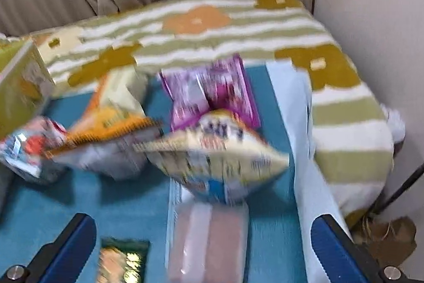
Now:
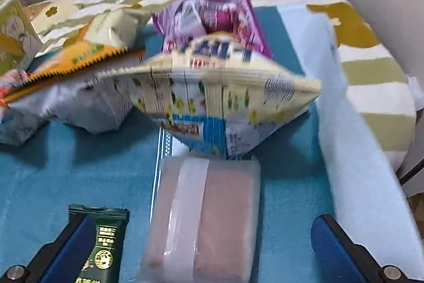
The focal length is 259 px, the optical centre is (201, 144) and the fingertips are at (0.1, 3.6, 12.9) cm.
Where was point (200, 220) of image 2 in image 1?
[206, 248]
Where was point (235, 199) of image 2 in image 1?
[231, 232]
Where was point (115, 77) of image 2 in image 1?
[148, 151]
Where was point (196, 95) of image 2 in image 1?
[204, 164]
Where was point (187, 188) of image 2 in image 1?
[196, 225]
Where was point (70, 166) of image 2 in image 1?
[97, 206]
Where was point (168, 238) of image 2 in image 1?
[184, 261]
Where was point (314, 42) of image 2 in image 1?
[295, 100]
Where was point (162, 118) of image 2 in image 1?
[179, 177]
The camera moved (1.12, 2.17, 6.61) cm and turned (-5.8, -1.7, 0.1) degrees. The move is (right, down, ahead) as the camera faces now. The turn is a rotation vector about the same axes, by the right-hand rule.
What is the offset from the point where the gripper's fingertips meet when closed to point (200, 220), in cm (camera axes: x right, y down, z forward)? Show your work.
In image 1: (206, 248)
Lens distortion: small
With the camera's turn undone = (206, 248) rotated by (5.8, 1.7, -0.1) degrees = (214, 219)
Shift in x = 214 − 200 = 14 px
Pixels from centre = 214 − 201 = 13 px
Depth = (focal length × move right − pixels from centre × move ahead) / shift = (259 × 1.12 − 13 × 6.61) / 14 = (290.08 − 85.93) / 14 = 204.15 / 14 = 14.6 cm
Right of the camera = (x − centre x) × depth / focal length = (200 − 201) × 14.6 / 259 = -0.1 cm
Down from the camera = (y − centre y) × depth / focal length = (220 − 144) × 14.6 / 259 = 4.3 cm
Offset = (right, down, depth) − fingertips = (-0.1, 4.3, 14.6) − (0.1, 3.6, 12.9) = (-0.2, 0.7, 1.7) cm
Would closing now pinch that exact spot? maybe
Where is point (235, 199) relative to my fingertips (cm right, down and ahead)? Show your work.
In image 1: (231, 232)
Lens distortion: small
With the camera's turn undone = (231, 232) rotated by (5.8, 1.7, -0.1) degrees = (238, 204)
Shift in y = 204 − 199 = 5 px, too small to triangulate
Depth ≈ 15.4 cm
Right of the camera ≈ 2.1 cm
Down from the camera ≈ 3.4 cm
Offset = (right, down, depth) − fingertips = (2.1, 3.4, 15.4) − (0.1, 3.6, 12.9) = (2.0, -0.2, 2.5) cm
Would closing now pinch that exact spot? no
